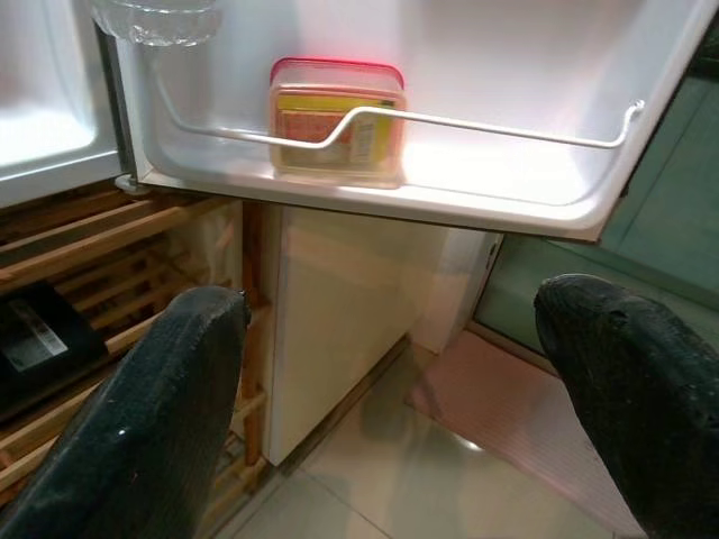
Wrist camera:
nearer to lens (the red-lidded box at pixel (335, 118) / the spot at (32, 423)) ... the red-lidded box at pixel (335, 118)
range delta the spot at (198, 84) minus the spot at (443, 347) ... -33.3 in
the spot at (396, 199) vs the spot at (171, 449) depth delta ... 10.0 in
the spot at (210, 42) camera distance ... 12.0 in
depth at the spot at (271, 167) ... 12.5 in
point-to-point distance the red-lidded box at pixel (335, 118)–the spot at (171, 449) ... 9.9 in
